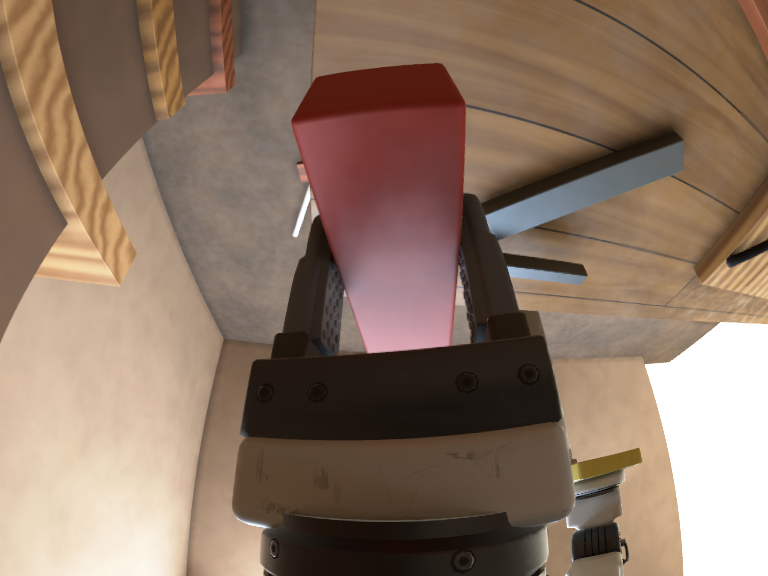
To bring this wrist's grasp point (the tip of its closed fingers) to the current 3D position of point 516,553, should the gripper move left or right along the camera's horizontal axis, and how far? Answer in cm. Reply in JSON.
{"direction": "right", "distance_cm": 1.6}

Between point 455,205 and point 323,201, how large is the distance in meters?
0.035

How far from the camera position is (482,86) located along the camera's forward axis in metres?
0.213

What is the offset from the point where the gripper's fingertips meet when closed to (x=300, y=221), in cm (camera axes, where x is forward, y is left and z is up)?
(117.7, 33.8, 23.9)

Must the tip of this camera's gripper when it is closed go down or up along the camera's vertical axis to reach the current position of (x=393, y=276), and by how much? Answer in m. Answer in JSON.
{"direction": "down", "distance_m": 0.023}

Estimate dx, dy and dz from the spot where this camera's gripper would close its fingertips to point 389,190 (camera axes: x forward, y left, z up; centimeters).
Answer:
(-4.4, 0.3, -0.2)

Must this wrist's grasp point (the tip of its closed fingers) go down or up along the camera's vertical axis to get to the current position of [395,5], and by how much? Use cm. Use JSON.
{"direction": "up", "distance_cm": 15.9}

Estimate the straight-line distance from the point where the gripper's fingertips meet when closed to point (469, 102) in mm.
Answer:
162

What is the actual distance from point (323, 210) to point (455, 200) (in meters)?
0.035

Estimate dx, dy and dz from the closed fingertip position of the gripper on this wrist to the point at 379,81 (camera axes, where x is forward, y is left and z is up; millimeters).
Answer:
(-51, 6, 27)

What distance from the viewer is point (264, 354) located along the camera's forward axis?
2128 mm

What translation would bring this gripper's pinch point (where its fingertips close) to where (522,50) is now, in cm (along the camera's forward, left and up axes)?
(5.9, -9.4, 14.4)

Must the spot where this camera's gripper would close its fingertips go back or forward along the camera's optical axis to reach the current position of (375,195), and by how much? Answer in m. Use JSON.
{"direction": "back", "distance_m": 0.042}

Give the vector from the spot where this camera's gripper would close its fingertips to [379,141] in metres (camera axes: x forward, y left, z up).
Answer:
(-0.055, 0.006, 0.007)

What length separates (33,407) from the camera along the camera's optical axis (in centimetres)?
50.7

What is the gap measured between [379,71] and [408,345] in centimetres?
11.1

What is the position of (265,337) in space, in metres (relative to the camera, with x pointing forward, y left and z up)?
(2.112, 0.778, -0.325)

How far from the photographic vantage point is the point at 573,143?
244mm

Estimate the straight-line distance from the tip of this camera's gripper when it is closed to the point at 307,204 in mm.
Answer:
1189

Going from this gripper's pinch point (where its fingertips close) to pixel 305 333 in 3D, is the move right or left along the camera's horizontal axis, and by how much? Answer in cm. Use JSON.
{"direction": "left", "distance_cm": 2.6}
